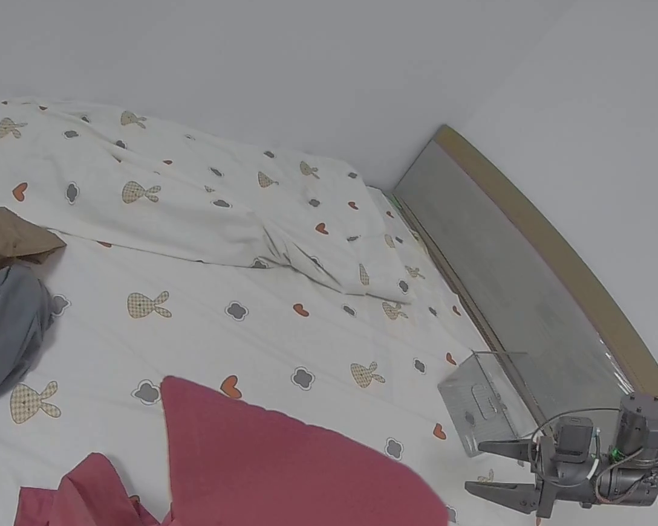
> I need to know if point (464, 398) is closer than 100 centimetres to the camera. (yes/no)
Yes.
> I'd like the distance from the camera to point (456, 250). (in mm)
1208 millimetres.
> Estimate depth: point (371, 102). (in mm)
1175 millimetres.
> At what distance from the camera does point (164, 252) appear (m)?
0.653 metres.
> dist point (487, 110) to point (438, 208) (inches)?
21.4 inches.
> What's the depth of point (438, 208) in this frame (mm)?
1313 millimetres.
